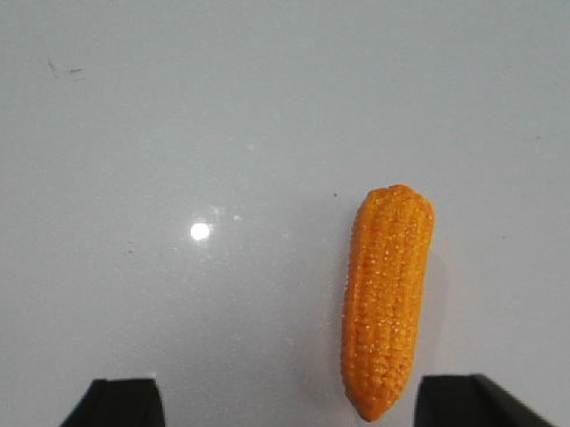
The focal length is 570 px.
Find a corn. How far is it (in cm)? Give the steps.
Position in the image: (391, 235)
Edges: (364, 417), (399, 185)
Span in pixels = √((399 − 364)² + (417 − 185)²) = 235 px
Real span ≈ 13.4 cm
Depth = focal length × real span / span in pixels = 570 × 13.4 / 235 = 32.5 cm
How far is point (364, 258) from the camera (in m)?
0.318
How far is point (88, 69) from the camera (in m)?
0.454
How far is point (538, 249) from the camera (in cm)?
35.5
